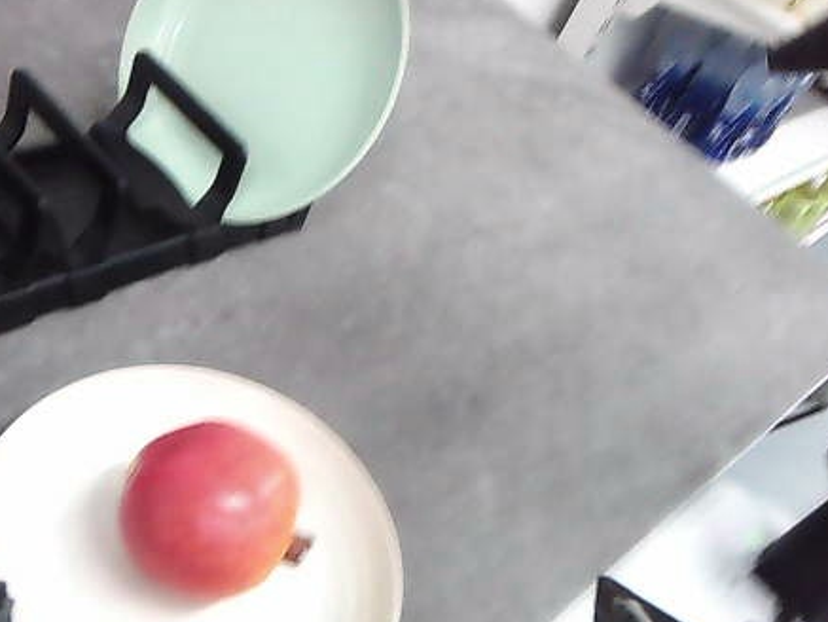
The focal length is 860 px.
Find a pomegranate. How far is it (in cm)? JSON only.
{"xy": [211, 490], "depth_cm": 36.9}
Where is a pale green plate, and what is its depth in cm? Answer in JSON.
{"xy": [283, 35], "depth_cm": 56.3}
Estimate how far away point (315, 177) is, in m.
0.534
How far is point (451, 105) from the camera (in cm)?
81.2
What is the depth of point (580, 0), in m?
1.642
